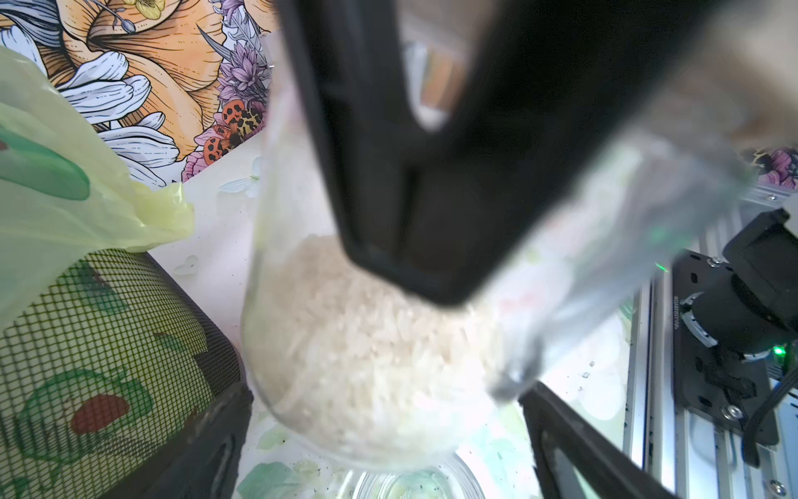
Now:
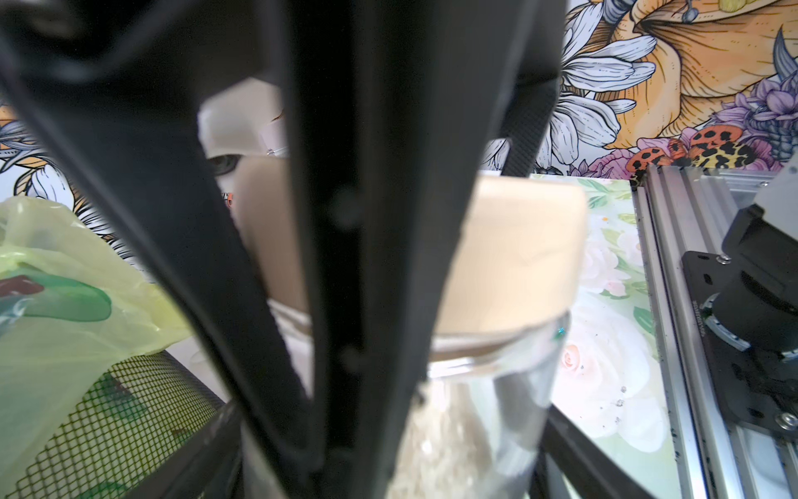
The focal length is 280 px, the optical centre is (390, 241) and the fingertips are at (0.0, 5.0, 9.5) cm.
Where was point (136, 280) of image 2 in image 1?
[118, 169]
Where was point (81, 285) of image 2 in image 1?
[54, 155]
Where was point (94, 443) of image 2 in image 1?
[70, 329]
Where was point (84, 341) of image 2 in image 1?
[57, 218]
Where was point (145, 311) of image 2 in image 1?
[129, 203]
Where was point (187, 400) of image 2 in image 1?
[170, 305]
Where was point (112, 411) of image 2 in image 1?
[90, 300]
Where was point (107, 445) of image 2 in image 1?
[84, 334]
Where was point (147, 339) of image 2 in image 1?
[130, 233]
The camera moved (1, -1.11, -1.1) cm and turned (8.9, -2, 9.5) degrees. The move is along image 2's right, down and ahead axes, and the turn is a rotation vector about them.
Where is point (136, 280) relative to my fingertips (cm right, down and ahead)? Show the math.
Match in image 1: (118, 169)
Lens distortion: small, but non-square pixels can throw off triangulation
Depth ≈ 16.7 cm
Right of the camera = (x − centre x) × depth / focal length = (136 − 390) × 16.7 / 280 = -15.1 cm
Down from the camera = (y − centre y) × depth / focal length = (280 − 241) × 16.7 / 280 = 2.3 cm
From the fingertips = (right, down, depth) − fingertips = (-15.1, 2.3, 16.7) − (0.0, 5.0, 9.5) = (-15.1, -2.7, 7.2) cm
Between the fingers? no
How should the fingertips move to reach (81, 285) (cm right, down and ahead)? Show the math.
Match in image 1: (54, 155)
Lens distortion: small, but non-square pixels can throw off triangulation
Depth ≈ 12.7 cm
Right of the camera = (x − centre x) × depth / focal length = (81 − 390) × 12.7 / 280 = -14.0 cm
Down from the camera = (y − centre y) × depth / focal length = (285 − 241) × 12.7 / 280 = 2.0 cm
From the fingertips = (right, down, depth) − fingertips = (-14.0, 2.0, 12.7) − (0.0, 5.0, 9.5) = (-14.0, -3.0, 3.2) cm
Between the fingers? no
